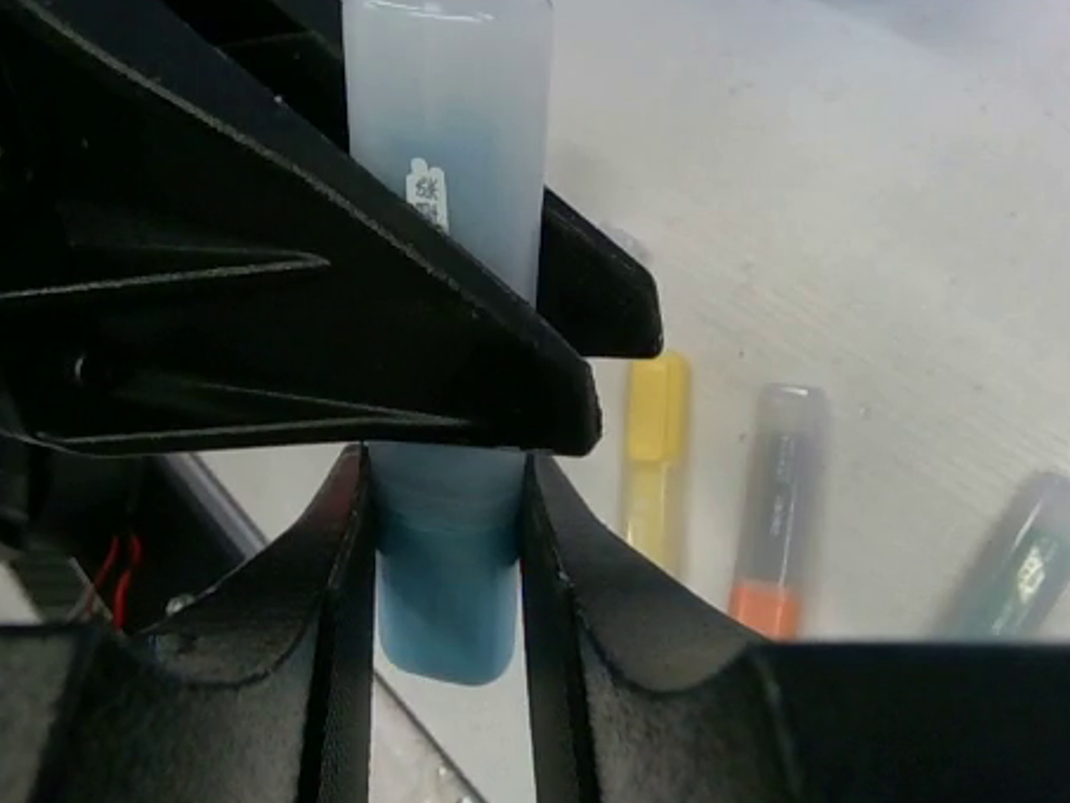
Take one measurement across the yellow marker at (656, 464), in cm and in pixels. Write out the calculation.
True span ≈ 2.2 cm
Edges: (625, 463), (684, 465)
Span in pixels = √((684 - 625)² + (465 - 463)²) = 59 px
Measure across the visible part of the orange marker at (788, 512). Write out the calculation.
True span ≈ 2.5 cm
Edges: (746, 506), (816, 516)
Span in pixels = √((816 - 746)² + (516 - 506)²) = 71 px
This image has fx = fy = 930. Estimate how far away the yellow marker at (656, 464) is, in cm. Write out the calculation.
Distance = focal length × true span / span in pixels = 930 × 2.2 / 59 = 34.7 cm
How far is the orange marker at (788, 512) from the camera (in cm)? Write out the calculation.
Distance = focal length × true span / span in pixels = 930 × 2.5 / 71 = 32.7 cm
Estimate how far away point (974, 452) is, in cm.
32.1
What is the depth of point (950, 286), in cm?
33.7
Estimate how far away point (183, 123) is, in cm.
10.0
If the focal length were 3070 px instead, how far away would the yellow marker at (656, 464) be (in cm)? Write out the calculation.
Distance = focal length × true span / span in pixels = 3070 × 2.2 / 59 = 114.5 cm
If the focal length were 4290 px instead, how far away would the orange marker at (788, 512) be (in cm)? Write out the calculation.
Distance = focal length × true span / span in pixels = 4290 × 2.5 / 71 = 151.1 cm
